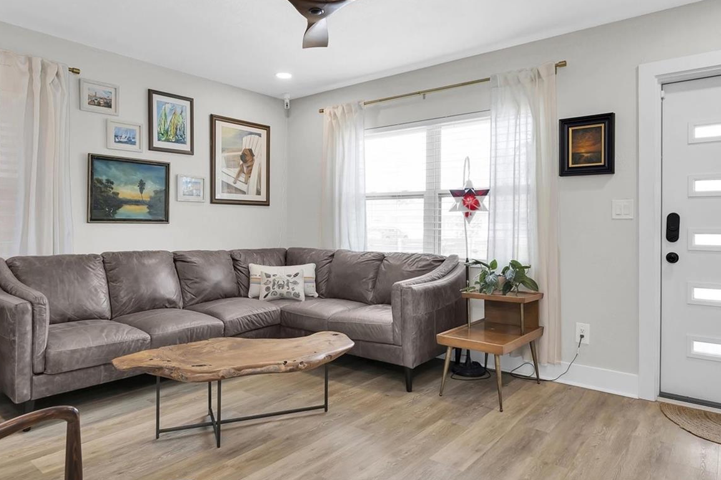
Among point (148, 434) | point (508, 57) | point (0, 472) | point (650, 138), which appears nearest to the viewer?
point (0, 472)

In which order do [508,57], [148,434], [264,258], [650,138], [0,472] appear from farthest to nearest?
[264,258], [508,57], [650,138], [148,434], [0,472]

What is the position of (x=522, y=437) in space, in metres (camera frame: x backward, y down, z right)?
(-2.63, 1.06, 0.87)

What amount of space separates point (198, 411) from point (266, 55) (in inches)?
110

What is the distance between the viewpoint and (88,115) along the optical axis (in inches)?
147

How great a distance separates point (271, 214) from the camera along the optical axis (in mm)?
5275

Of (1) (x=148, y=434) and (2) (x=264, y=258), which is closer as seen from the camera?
(1) (x=148, y=434)

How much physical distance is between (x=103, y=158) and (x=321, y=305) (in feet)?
6.92

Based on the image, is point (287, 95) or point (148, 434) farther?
point (287, 95)

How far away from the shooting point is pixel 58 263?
11.1 feet

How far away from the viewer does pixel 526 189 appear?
368 centimetres

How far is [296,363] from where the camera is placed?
2.47 m

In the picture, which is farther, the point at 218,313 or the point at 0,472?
the point at 218,313

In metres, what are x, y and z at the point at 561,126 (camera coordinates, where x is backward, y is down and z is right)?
(-3.52, -0.82, 1.44)

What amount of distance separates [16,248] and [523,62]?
394 centimetres

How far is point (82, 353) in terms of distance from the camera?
2852 mm

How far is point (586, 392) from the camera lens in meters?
3.36

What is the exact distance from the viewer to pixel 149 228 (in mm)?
4172

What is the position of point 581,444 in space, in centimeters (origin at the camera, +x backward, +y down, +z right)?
(-254, 106, 115)

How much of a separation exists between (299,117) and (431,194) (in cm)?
187

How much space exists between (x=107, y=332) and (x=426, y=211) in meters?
2.71

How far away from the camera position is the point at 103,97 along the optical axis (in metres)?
3.82

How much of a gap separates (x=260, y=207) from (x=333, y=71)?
162 centimetres
